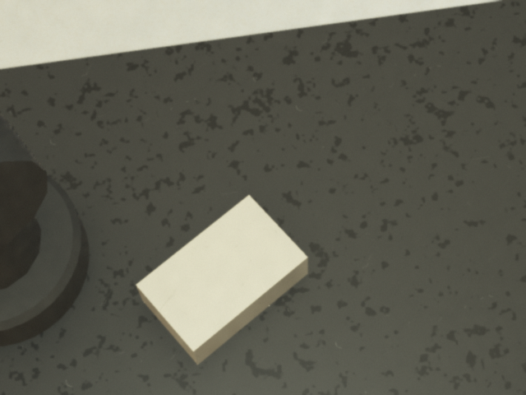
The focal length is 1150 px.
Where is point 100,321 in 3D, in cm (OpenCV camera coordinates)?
(-9.6, 7.3, 68.5)

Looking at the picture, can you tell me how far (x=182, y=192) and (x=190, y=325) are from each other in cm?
9.9

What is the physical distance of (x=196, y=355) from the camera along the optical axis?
2.148ft

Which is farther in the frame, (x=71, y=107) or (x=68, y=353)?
(x=71, y=107)

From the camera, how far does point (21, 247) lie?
639 mm

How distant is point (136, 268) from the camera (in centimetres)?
69.7

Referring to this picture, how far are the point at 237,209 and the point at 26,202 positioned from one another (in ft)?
0.494

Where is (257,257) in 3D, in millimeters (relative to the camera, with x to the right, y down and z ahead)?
(-3, 35, 668)

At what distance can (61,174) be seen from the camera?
72.5 centimetres

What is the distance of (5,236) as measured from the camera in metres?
0.581

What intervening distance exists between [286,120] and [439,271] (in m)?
0.138

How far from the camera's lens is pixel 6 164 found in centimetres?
53.0

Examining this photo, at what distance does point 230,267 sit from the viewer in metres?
0.666

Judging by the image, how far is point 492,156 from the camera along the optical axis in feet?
2.356

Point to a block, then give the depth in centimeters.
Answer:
[223,279], 66.3 centimeters

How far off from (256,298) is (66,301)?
4.41 inches

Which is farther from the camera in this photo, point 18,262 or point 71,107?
point 71,107
